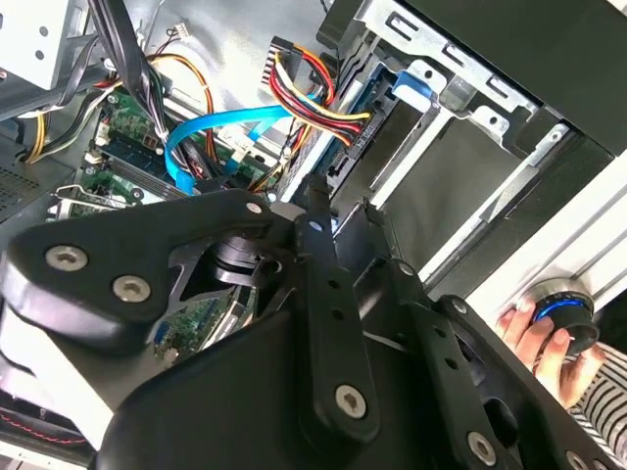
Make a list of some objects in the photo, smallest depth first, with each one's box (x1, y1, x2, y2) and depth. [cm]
1. blue flat cable: [165, 106, 291, 195], 17.3 cm
2. black cable bundle: [88, 0, 192, 171], 18.2 cm
3. black cable bundle: [57, 36, 99, 107], 22.8 cm
4. blue flat cable: [248, 119, 278, 142], 27.8 cm
5. green circuit board: [104, 91, 264, 183], 31.9 cm
6. black cable bundle: [42, 92, 101, 153], 31.9 cm

